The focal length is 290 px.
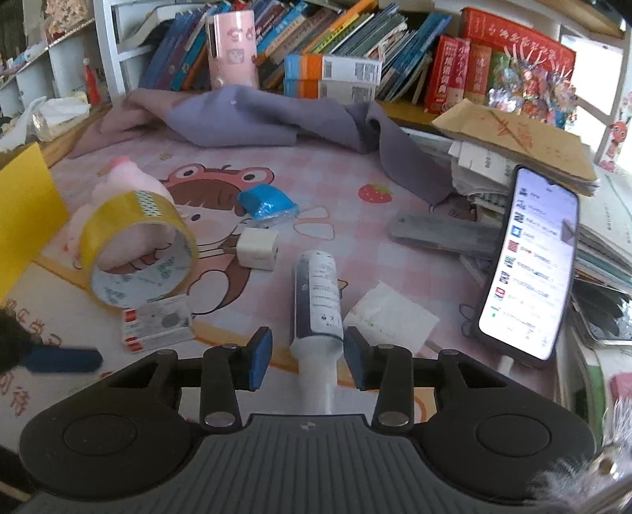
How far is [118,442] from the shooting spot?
0.043 metres

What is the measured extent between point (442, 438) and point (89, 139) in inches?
25.23

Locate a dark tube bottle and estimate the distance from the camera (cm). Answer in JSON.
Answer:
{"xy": [316, 295], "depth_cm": 18.3}

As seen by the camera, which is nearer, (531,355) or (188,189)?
(531,355)

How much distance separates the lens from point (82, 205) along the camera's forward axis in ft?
1.028

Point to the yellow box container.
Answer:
(24, 214)

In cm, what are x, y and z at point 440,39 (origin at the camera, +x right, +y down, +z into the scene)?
(20.6, -34.4, 32.1)

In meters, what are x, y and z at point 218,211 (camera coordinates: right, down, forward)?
(-0.090, -0.054, 0.291)

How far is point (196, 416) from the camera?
0.496ft

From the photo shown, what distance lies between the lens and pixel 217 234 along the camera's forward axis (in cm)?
26.8

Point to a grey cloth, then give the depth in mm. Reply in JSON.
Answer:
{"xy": [253, 115], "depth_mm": 374}

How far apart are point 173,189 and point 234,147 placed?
11.7cm

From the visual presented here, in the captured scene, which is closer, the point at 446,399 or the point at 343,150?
the point at 446,399

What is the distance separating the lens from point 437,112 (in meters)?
0.414

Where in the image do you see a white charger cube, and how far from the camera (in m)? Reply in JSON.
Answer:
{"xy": [257, 249], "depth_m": 0.223}

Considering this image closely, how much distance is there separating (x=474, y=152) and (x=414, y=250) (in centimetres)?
11.0

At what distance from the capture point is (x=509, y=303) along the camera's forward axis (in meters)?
0.175

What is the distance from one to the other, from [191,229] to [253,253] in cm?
9.0

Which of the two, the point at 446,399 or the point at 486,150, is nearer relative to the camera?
the point at 446,399

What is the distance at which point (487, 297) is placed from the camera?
182mm

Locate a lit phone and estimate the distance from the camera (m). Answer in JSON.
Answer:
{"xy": [529, 261], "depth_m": 0.178}

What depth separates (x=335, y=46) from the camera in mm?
391
